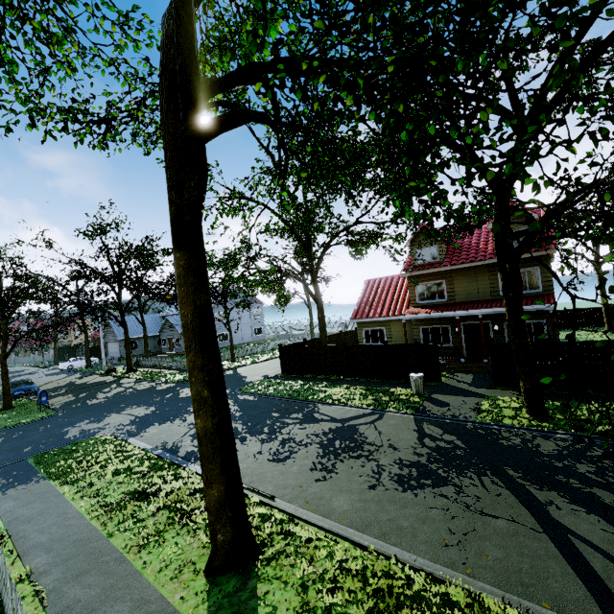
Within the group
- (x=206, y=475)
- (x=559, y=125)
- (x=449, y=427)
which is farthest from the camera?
(x=449, y=427)

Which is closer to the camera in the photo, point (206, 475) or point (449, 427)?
point (206, 475)

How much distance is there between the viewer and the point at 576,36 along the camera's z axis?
8.09m

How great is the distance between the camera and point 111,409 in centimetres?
1847

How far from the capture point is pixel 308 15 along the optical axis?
406 cm

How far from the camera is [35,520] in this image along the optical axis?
7773 millimetres

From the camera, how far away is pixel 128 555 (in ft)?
20.3

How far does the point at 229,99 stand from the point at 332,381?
52.9 feet

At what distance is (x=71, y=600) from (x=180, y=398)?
14518 millimetres

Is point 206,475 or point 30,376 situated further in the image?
point 30,376

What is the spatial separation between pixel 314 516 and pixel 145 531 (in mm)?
3793

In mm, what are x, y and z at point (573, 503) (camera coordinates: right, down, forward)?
(5610, 4134, 6469)

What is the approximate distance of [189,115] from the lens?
5059 millimetres

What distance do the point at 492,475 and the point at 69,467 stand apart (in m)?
13.3

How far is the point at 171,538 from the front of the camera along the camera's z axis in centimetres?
656

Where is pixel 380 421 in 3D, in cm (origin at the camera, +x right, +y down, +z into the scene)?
(289, 451, 1207)

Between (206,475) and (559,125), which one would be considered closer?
(559,125)

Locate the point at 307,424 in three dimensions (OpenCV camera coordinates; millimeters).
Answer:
(20, 4815, 12578)

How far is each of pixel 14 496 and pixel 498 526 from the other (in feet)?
42.4

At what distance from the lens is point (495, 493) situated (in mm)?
7043

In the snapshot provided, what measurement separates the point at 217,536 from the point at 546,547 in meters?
5.93

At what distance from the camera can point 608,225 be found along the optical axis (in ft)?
26.9

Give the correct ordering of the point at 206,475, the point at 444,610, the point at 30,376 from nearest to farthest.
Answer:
the point at 444,610
the point at 206,475
the point at 30,376
